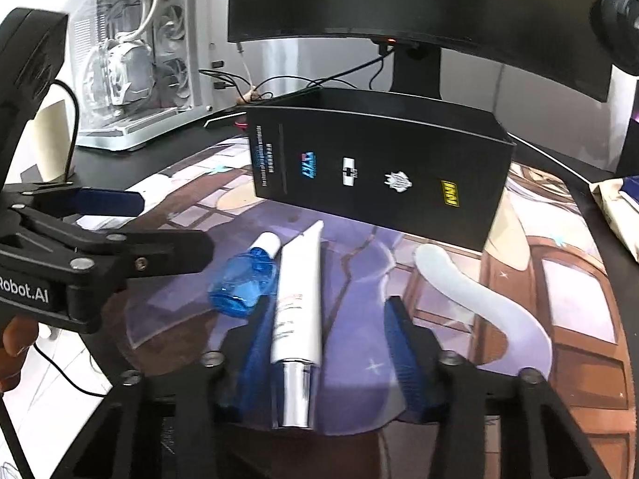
If the white PC case at (121, 52) were slid straight up to the top edge of the photo, would it still be in the left half?
yes
Scanning sideways across the image, starting from which edge, left or right, would the white PC case at (121, 52) turn up sooner?
left
